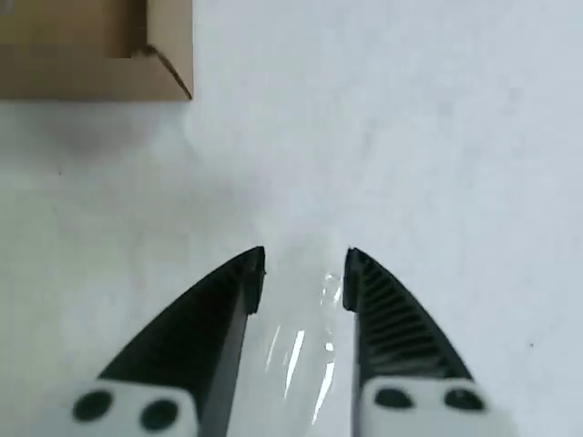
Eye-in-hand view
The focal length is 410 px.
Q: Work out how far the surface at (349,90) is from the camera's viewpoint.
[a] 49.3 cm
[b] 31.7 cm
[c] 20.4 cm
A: c
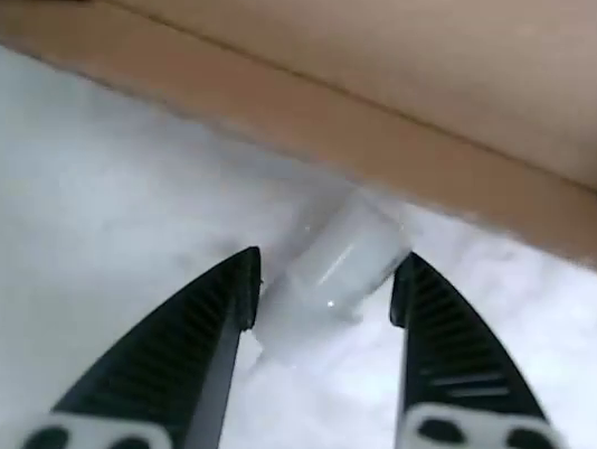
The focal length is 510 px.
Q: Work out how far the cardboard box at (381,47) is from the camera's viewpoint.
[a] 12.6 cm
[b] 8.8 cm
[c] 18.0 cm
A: a
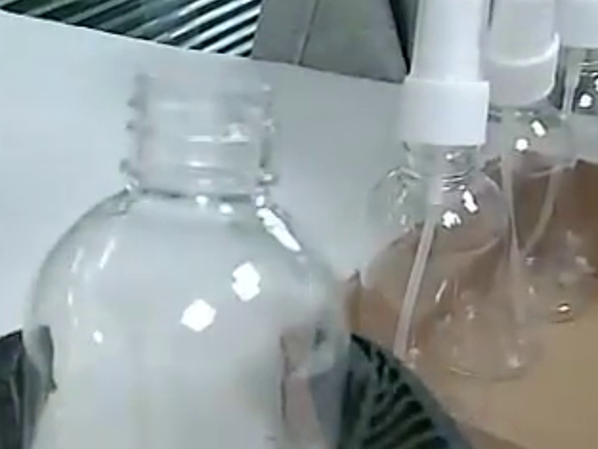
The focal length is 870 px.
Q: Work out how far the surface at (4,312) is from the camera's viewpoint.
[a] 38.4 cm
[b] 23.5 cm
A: a
